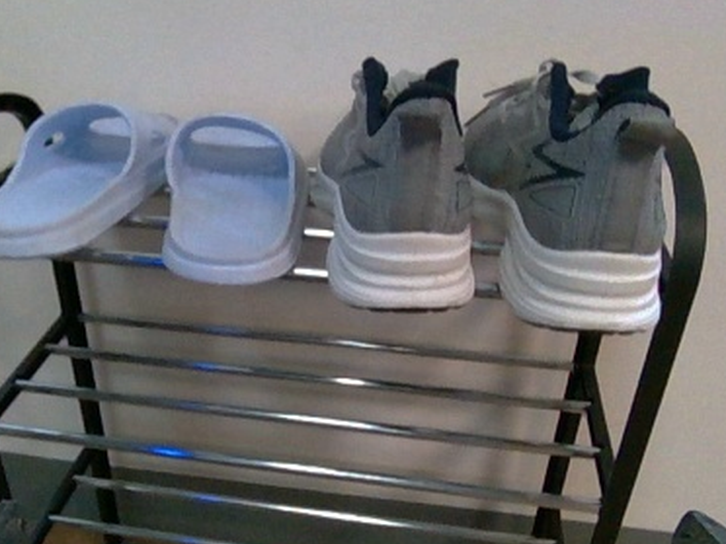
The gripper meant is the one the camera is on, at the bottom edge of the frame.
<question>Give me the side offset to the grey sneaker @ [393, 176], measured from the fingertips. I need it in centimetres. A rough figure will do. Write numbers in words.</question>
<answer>Right: five centimetres.</answer>
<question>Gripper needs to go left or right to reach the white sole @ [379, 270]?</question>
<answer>Right.</answer>
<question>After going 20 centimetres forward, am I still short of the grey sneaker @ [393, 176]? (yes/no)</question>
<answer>Yes.</answer>
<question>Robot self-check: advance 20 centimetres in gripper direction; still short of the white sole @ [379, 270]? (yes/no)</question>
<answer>Yes.</answer>
